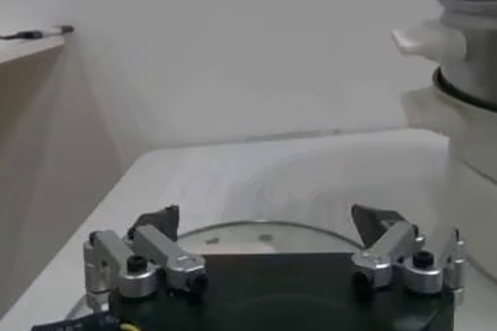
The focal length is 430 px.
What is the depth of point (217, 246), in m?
0.43
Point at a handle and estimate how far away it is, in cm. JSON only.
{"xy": [430, 41], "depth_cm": 32.2}
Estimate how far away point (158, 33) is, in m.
0.69
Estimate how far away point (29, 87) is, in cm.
74.4
